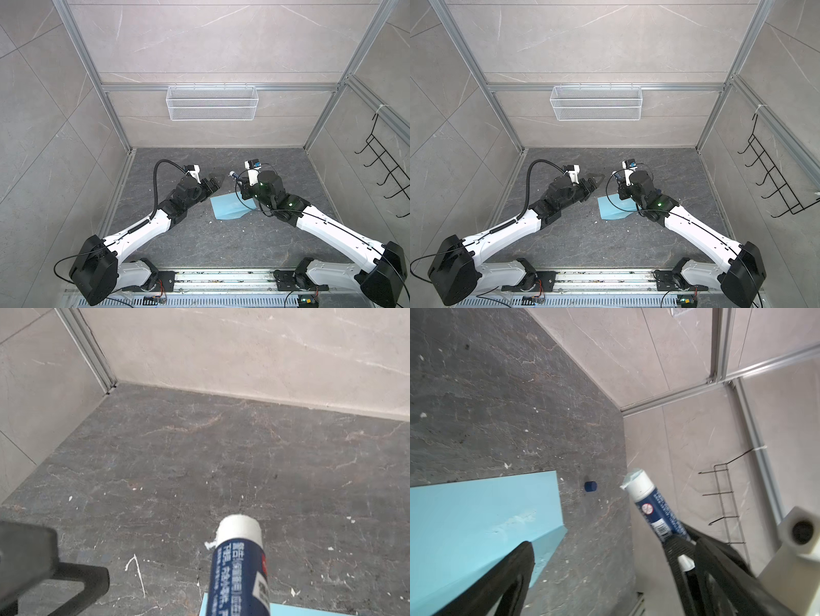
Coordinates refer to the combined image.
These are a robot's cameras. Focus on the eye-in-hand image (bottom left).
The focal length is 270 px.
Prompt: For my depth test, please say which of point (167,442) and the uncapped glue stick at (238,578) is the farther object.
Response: point (167,442)

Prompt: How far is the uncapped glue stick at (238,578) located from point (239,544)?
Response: ~18 mm

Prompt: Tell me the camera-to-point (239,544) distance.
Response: ~115 mm

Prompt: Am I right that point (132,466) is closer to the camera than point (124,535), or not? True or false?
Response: false

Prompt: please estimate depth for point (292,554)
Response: ~344 mm

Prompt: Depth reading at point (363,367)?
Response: ~448 mm

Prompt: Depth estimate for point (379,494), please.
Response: ~360 mm

